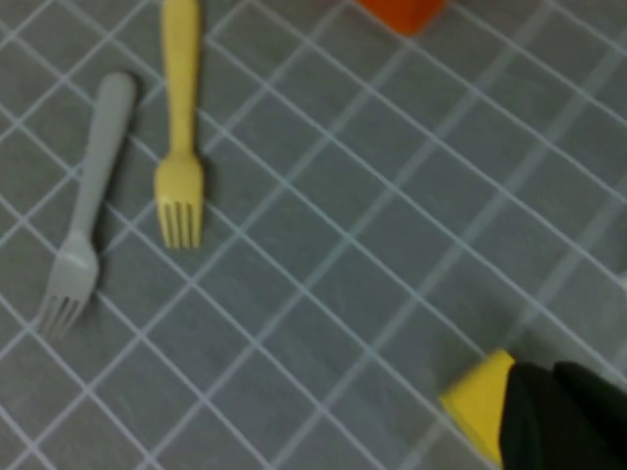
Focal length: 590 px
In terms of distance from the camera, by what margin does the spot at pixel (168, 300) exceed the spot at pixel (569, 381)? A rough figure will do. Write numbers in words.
two hundred thirty-seven millimetres
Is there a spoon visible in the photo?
No, there is no spoon visible in the photo.
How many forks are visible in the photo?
There are two forks visible.
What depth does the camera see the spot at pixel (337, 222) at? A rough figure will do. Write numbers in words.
three hundred fifty millimetres
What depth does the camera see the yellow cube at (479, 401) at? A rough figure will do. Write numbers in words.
two hundred eighty-three millimetres
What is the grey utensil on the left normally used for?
Eating food
